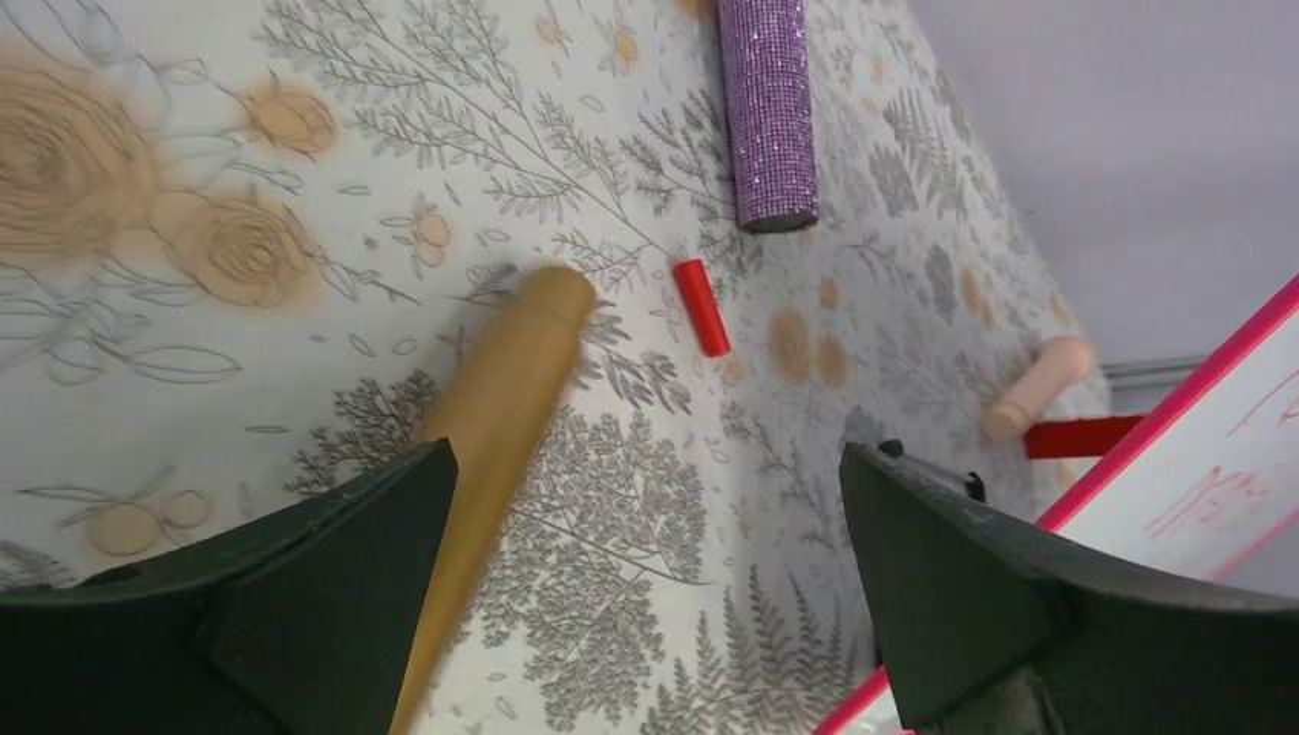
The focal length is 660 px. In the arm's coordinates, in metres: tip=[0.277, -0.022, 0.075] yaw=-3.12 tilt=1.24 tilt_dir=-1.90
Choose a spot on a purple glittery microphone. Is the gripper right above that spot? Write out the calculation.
Purple glittery microphone: at (765, 49)
Where the gripper would land: (520, 469)
Gap right in the picture ≈ 0.110 m
Gap up in the picture ≈ 0.192 m
Picture right, in the arm's axes = (cos(yaw), sin(yaw)) = (cos(-3.12), sin(-3.12)) = (-1.000, -0.022)
Picture up, in the arm's axes = (-sin(yaw), cos(yaw)) = (0.022, -1.000)
Move = gap right × picture right + gap up × picture up = 0.110 × (-1.000, -0.022) + 0.192 × (0.022, -1.000) = (-0.106, -0.194) m
Target = tip + move = (0.277, -0.022) + (-0.106, -0.194) = (0.171, -0.216) m
Distance to move = √((-0.106)² + (-0.194)²) = 0.221 m
Lined up (within 0.02 m)? 0.221 ≥ 0.02, so no
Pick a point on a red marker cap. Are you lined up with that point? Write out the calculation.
Red marker cap: at (688, 271)
Where the gripper would land: (520, 469)
Gap right in the picture ≈ 0.085 m
Gap up in the picture ≈ 0.085 m
Picture right, in the arm's axes = (cos(yaw), sin(yaw)) = (cos(-3.12), sin(-3.12)) = (-1.000, -0.022)
Picture up, in the arm's axes = (-sin(yaw), cos(yaw)) = (0.022, -1.000)
Move = gap right × picture right + gap up × picture up = 0.085 × (-1.000, -0.022) + 0.085 × (0.022, -1.000) = (-0.083, -0.087) m
Target = tip + move = (0.277, -0.022) + (-0.083, -0.087) = (0.194, -0.109) m
Distance to move = √((-0.083)² + (-0.087)²) = 0.120 m
Lined up (within 0.02 m)? 0.120 ≥ 0.02, so no
